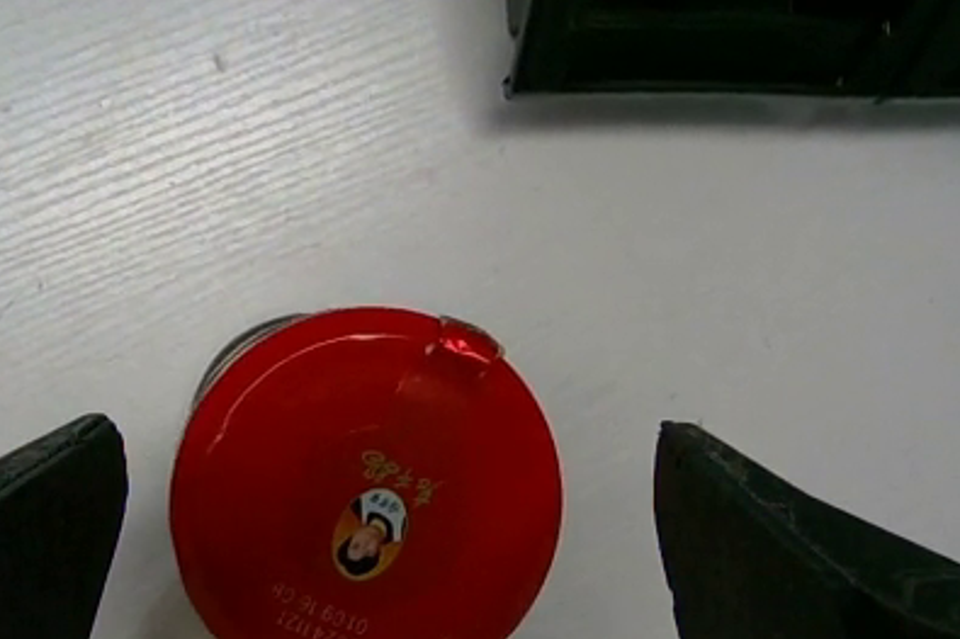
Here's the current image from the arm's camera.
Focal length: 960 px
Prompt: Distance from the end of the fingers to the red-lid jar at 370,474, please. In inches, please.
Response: 0.3 in

